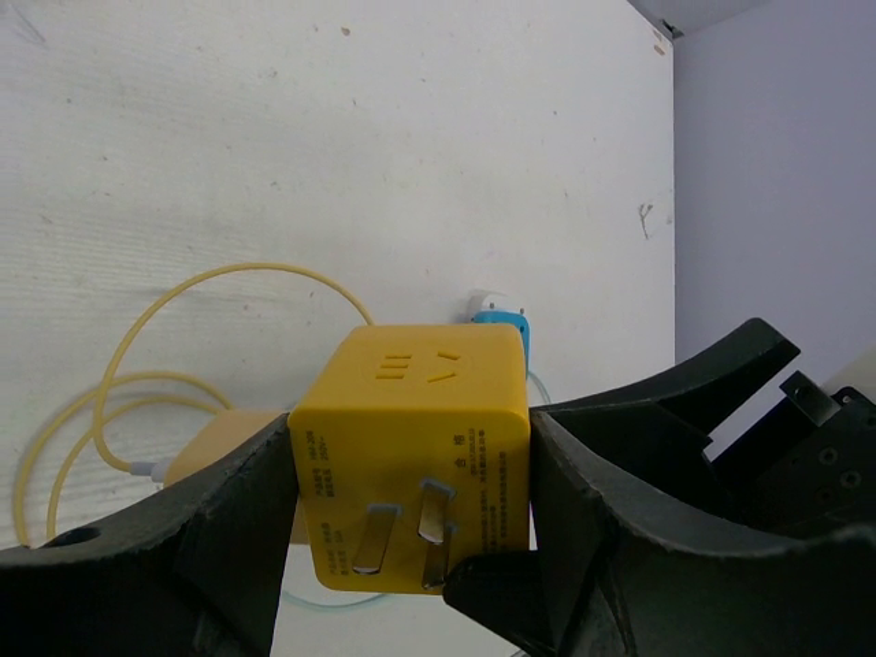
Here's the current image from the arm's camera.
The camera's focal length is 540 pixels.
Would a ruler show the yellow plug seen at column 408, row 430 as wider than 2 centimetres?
Yes.

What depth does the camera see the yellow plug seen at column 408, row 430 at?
The camera is 12.6 centimetres from the yellow plug seen at column 408, row 430.

